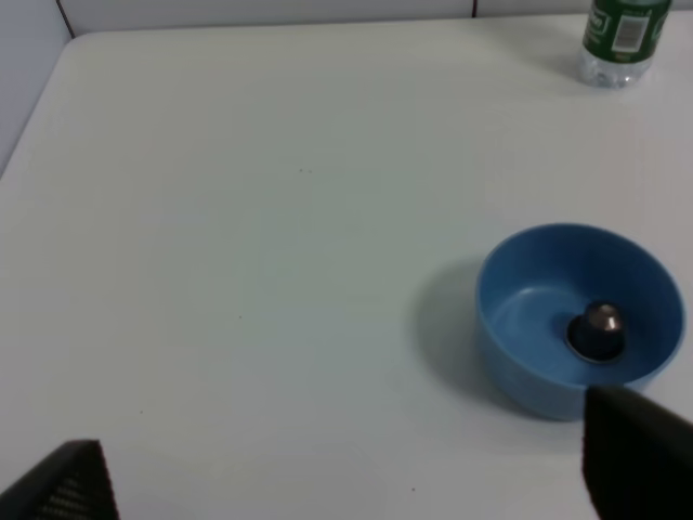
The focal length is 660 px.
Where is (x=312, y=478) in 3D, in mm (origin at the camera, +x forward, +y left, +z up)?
(369, 19, -124)

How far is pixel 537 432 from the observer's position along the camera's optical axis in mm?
381

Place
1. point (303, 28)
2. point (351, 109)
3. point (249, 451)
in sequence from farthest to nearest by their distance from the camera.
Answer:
point (303, 28) → point (351, 109) → point (249, 451)

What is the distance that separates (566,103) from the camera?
22.88 inches

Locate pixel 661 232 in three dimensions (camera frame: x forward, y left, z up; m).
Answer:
(0.477, -0.226, 0.017)

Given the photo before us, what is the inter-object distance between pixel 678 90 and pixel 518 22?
0.173m

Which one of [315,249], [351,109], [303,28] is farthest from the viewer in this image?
[303,28]

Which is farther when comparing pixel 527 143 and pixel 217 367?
pixel 527 143

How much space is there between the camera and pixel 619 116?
565 millimetres

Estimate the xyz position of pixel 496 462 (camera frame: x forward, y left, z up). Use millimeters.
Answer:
(371, -84, -115)

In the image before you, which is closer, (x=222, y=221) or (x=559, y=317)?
(x=559, y=317)

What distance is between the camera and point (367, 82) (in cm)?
61.7

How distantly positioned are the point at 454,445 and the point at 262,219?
0.225 m

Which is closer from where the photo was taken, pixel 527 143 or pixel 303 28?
pixel 527 143

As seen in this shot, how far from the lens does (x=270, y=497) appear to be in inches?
14.30

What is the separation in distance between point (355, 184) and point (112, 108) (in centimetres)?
24.8

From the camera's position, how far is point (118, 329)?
0.442 metres

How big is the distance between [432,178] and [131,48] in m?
0.356

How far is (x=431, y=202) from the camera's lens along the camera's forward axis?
50.9 centimetres

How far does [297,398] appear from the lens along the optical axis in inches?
15.85

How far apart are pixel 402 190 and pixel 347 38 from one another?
0.754 ft

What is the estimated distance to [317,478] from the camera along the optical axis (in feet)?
1.210

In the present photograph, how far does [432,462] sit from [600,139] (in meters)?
0.319
